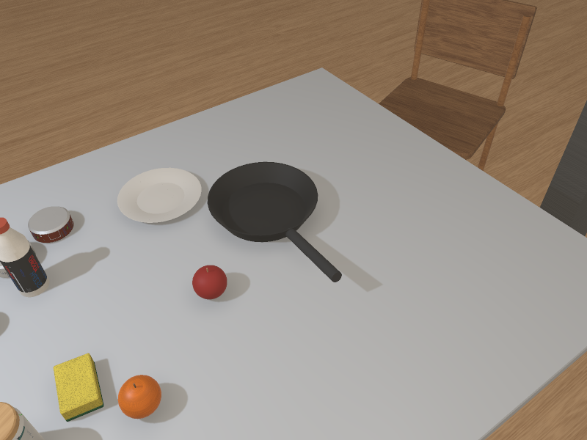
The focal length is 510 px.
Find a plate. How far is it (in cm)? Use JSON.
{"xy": [159, 195], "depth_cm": 117.5}
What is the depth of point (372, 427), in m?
0.79
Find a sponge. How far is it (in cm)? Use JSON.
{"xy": [78, 387], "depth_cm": 80.7}
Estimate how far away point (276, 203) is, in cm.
114.8
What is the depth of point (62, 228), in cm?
106.7
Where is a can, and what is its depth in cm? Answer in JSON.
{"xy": [50, 224], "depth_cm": 106.7}
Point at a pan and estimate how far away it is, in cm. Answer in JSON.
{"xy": [268, 206], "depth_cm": 114.2}
